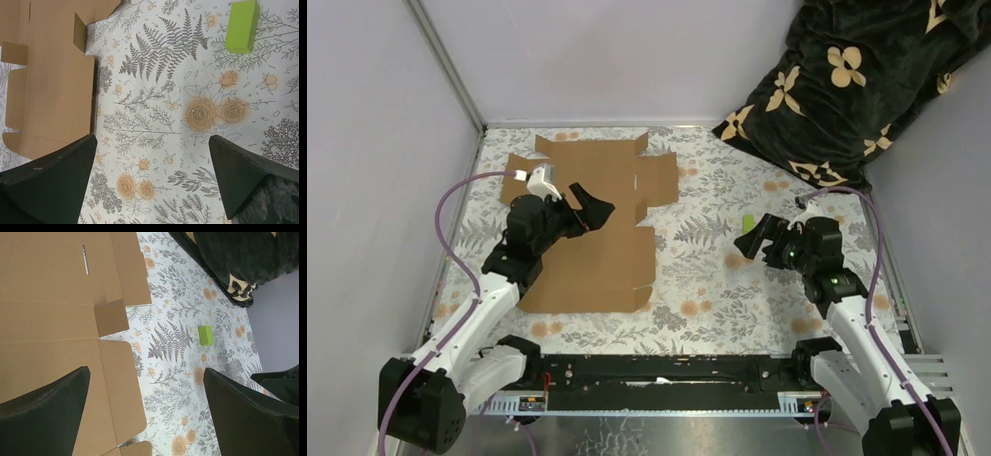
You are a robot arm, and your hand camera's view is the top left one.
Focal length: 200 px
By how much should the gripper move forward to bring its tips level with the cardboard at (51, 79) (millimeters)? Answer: Estimated 283 millimeters.
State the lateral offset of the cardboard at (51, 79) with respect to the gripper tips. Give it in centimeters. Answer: My estimate is 23.8 centimeters to the left.
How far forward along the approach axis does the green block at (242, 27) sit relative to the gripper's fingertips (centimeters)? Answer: Roughly 12.8 centimeters.
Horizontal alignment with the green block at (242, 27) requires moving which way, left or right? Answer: Right, judging by the image.
